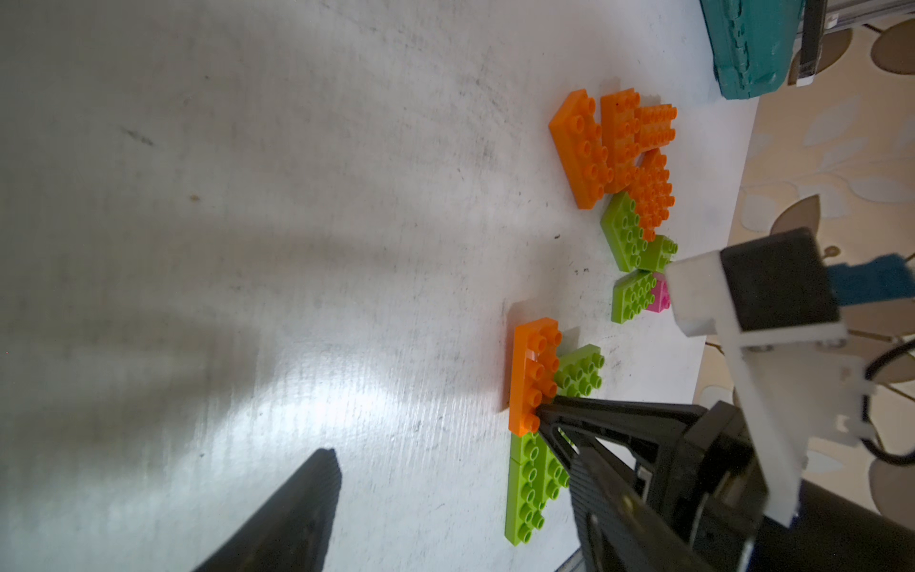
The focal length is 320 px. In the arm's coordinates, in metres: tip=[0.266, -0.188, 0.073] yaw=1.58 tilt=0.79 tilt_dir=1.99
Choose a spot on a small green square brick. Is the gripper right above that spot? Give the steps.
Small green square brick: pixel (624, 233)
Going straight down, the gripper lands at: (362, 390)
Gap right in the image ≈ 0.216 m
Gap up in the image ≈ 0.058 m
Image right, in the arm's axes = (cos(yaw), sin(yaw)) = (cos(1.58), sin(1.58)) = (-0.009, 1.000)
Image up, in the arm's axes = (-sin(yaw), cos(yaw)) = (-1.000, -0.009)
Move = gap right × image right + gap up × image up = 0.216 × (-0.009, 1.000) + 0.058 × (-1.000, -0.009) = (-0.060, 0.215) m
Goal = tip + move = (0.266, -0.188) + (-0.060, 0.215) = (0.206, 0.027) m
Distance to move = √((-0.060)² + 0.215²) = 0.223 m
Lined up (within 0.02 m)? 0.223 ≥ 0.02, so no
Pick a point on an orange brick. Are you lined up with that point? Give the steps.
Orange brick: pixel (538, 336)
Going straight down, the gripper lands at: (362, 390)
Gap right in the image ≈ 0.099 m
Gap up in the image ≈ 0.005 m
Image right, in the arm's axes = (cos(yaw), sin(yaw)) = (cos(1.58), sin(1.58)) = (-0.009, 1.000)
Image up, in the arm's axes = (-sin(yaw), cos(yaw)) = (-1.000, -0.009)
Move = gap right × image right + gap up × image up = 0.099 × (-0.009, 1.000) + 0.005 × (-1.000, -0.009) = (-0.006, 0.099) m
Goal = tip + move = (0.266, -0.188) + (-0.006, 0.099) = (0.260, -0.089) m
Distance to move = √((-0.006)² + 0.099²) = 0.099 m
Lined up (within 0.02 m)? 0.099 ≥ 0.02, so no
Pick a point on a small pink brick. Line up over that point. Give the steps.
Small pink brick: pixel (659, 301)
Going straight down, the gripper lands at: (362, 390)
Gap right in the image ≈ 0.298 m
Gap up in the image ≈ -0.006 m (measured in the arm's xy plane; from this camera angle, the point appears above the landing spot)
Image right, in the arm's axes = (cos(yaw), sin(yaw)) = (cos(1.58), sin(1.58)) = (-0.009, 1.000)
Image up, in the arm's axes = (-sin(yaw), cos(yaw)) = (-1.000, -0.009)
Move = gap right × image right + gap up × image up = 0.298 × (-0.009, 1.000) + (-0.006) × (-1.000, -0.009) = (0.003, 0.298) m
Goal = tip + move = (0.266, -0.188) + (0.003, 0.298) = (0.269, 0.110) m
Distance to move = √(0.003² + 0.298²) = 0.298 m
Lined up to begin with (within 0.02 m)? 0.298 ≥ 0.02, so no
